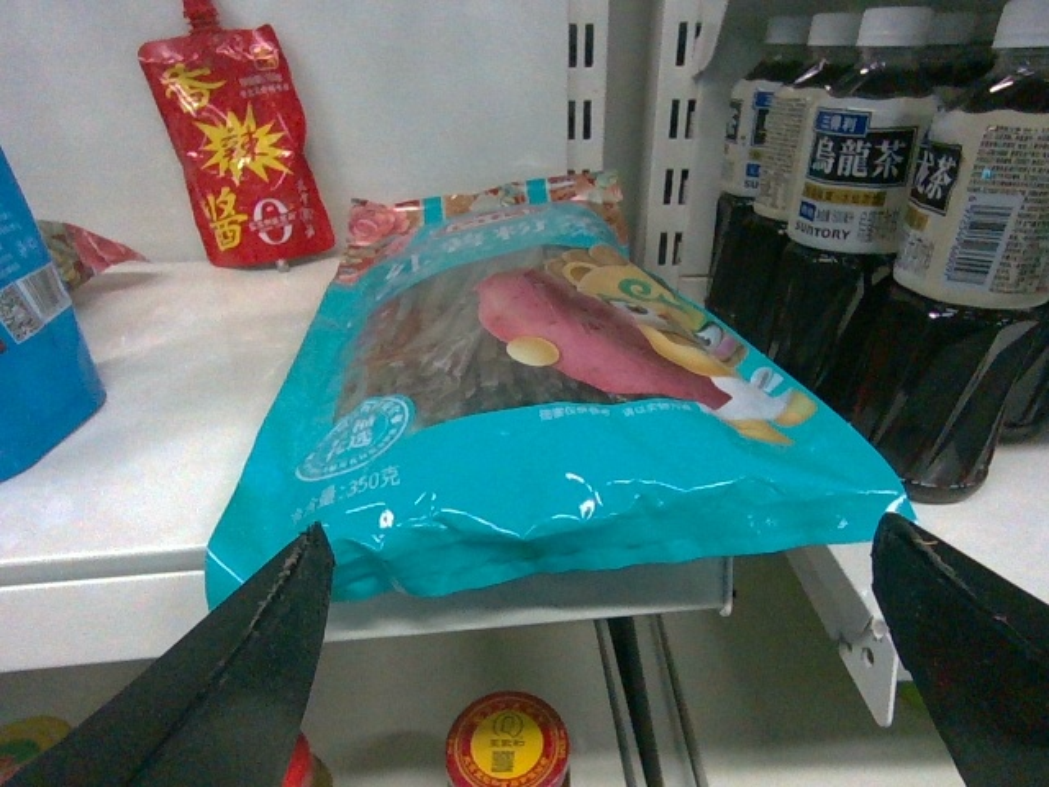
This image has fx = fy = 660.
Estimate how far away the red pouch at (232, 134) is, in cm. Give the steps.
Actual size ~ 8.7 cm
Edge pixels: (178, 154), (301, 110)
Size in the image = sqrt((301 - 178)**2 + (154 - 110)**2) = 131 px
Depth = focal length * actual size / size in the image = 660 * 8.7 / 131 = 43.8 cm
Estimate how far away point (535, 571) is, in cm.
18.9
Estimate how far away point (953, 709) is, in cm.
8.4
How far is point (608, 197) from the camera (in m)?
0.473
